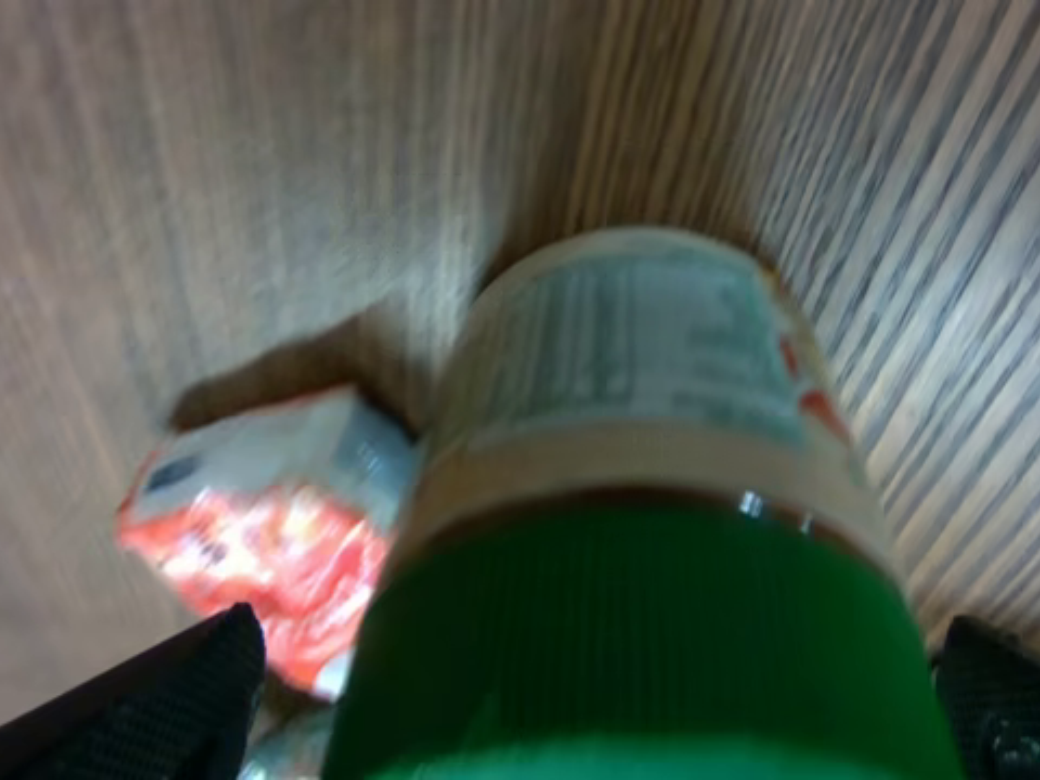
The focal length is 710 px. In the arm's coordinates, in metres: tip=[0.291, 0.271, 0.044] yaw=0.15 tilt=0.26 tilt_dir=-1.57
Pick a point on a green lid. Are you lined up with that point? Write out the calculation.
Green lid: pixel (640, 629)
Going straight down, the gripper lands at: (612, 387)
Error right in the picture ≈ 0.005 m
Error up in the picture ≈ 0.037 m, ignoring height (the point only appears below the landing spot because of the viewpoint)
Picture right, in the arm's axes = (cos(yaw), sin(yaw)) = (cos(0.15), sin(0.15)) = (0.989, 0.149)
Picture up, in the arm's axes = (-sin(yaw), cos(yaw)) = (-0.149, 0.989)
Move = error right × picture right + error up × picture up = 0.005 × (0.989, 0.149) + 0.037 × (-0.149, 0.989) = (-0.001, 0.037) m
New position = tip + move = (0.291, 0.271) + (-0.001, 0.037) = (0.290, 0.308) m
Length of the move = √((-0.001)² + 0.037²) = 0.037 m
Lined up (within 0.02 m)? 0.037 ≥ 0.02, so no
